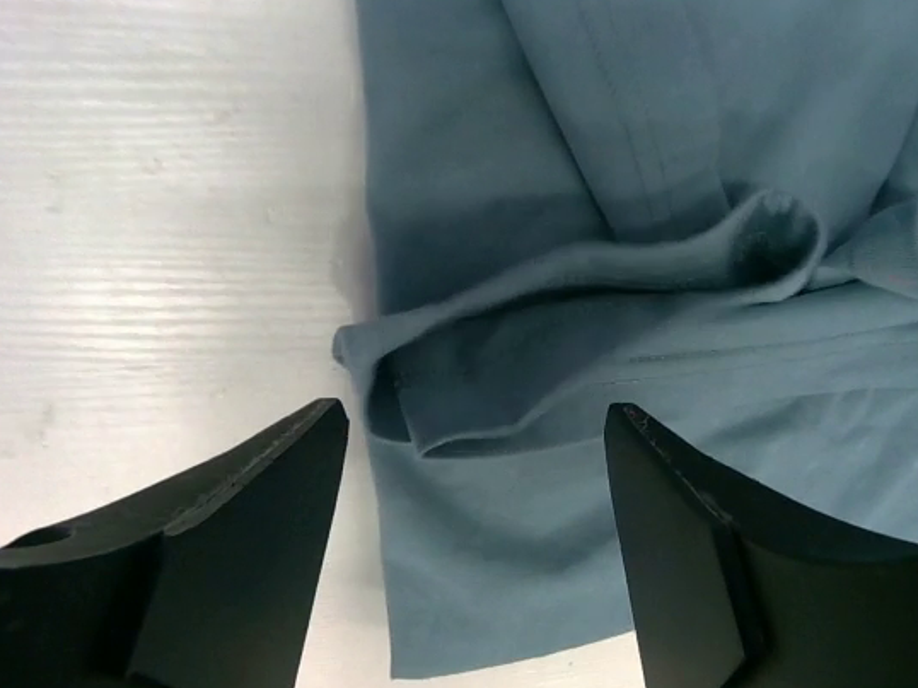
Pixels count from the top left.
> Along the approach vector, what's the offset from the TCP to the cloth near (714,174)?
~7.8 centimeters.
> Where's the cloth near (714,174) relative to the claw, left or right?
Right.
